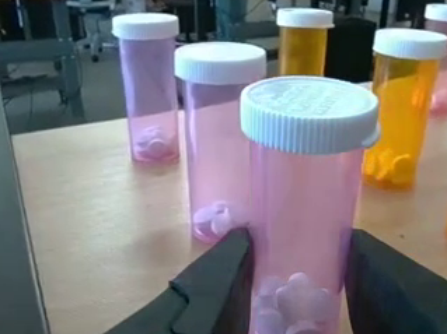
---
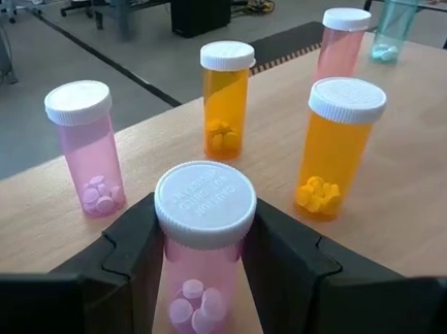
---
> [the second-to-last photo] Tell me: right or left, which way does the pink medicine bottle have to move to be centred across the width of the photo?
right
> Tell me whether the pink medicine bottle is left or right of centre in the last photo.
right
